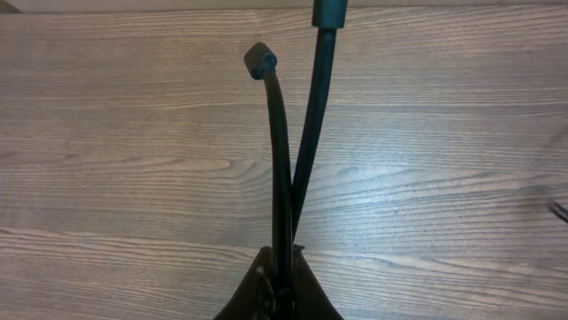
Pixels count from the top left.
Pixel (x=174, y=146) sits 0.447 metres from the camera.
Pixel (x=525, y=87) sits 0.410 metres from the camera.
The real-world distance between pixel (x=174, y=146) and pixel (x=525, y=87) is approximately 0.526 metres.
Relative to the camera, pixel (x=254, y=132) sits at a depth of 0.438 metres.
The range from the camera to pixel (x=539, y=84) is 0.409 metres.
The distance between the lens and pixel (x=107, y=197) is 0.443 metres.
